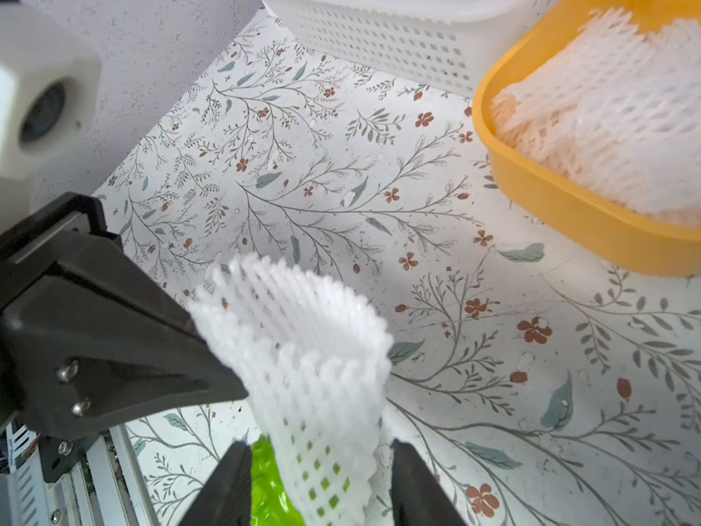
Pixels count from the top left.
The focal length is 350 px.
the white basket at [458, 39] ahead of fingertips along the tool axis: 22.3 cm
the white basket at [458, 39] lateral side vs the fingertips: right
